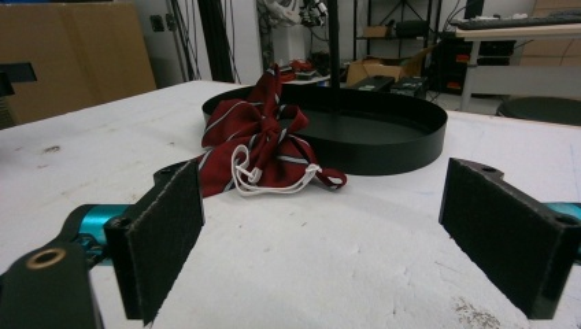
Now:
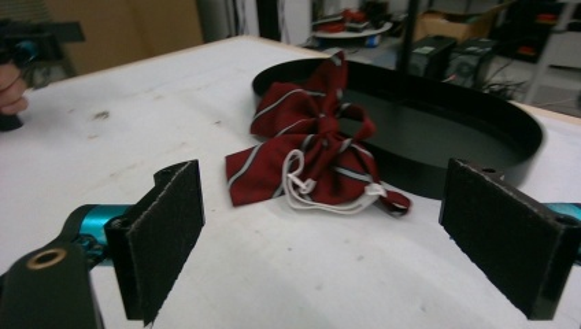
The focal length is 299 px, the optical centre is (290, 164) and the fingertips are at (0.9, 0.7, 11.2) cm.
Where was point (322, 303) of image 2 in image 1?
[271, 260]
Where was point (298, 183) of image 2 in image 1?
[245, 172]
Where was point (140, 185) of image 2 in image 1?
[94, 198]
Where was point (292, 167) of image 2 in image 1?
[239, 161]
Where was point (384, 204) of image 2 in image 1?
[323, 182]
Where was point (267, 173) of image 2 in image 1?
[219, 171]
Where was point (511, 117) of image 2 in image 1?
[427, 112]
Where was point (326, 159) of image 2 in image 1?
[269, 149]
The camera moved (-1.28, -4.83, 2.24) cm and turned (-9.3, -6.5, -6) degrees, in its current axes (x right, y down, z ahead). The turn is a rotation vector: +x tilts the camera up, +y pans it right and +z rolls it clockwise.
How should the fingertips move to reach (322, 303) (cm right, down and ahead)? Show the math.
In image 1: (271, 260)
Lens distortion: small
With the camera's turn undone = (271, 260) rotated by (9.3, 6.5, 6) degrees = (298, 208)
Parallax in y = 208 - 303 = -95 px
Pixels from centre = 208 - 164 = 44 px
Depth = (focal length · move down - pixels from centre · move ahead) / parallax = (299 · (-4.83) - 44 · 2.24) / (-95) = (-1444.17 - 98.56) / (-95) = -1542.73 / (-95) = 16.2 cm
Right of the camera = (x - centre x) · depth / focal length = (322 - 290) · 16.2 / 299 = 1.7 cm
Down from the camera = (y - centre y) · depth / focal length = (303 - 164) · 16.2 / 299 = 7.5 cm
From the fingertips = (right, down, depth) - fingertips = (1.7, 7.5, 16.2) - (0.9, 0.7, 11.2) = (0.8, 6.8, 5.0) cm
Between the fingers? no
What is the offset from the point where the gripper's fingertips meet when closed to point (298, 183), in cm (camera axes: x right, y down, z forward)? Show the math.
In image 1: (245, 172)
Lens distortion: small
With the camera's turn undone = (245, 172) rotated by (9.3, 6.5, 6) degrees = (281, 120)
Parallax in y = 120 - 183 = -63 px
Pixels from centre = 120 - 164 = -44 px
Depth = (focal length · move down - pixels from centre · move ahead) / parallax = (299 · (-4.83) - (-44) · 2.24) / (-63) = (-1444.17 - (-98.56)) / (-63) = -1345.61 / (-63) = 21.4 cm
Right of the camera = (x - centre x) · depth / focal length = (298 - 290) · 21.4 / 299 = 0.6 cm
Down from the camera = (y - centre y) · depth / focal length = (183 - 164) · 21.4 / 299 = 1.4 cm
From the fingertips = (right, down, depth) - fingertips = (0.6, 1.4, 21.4) - (0.9, 0.7, 11.2) = (-0.3, 0.7, 10.2) cm
Between the fingers? no
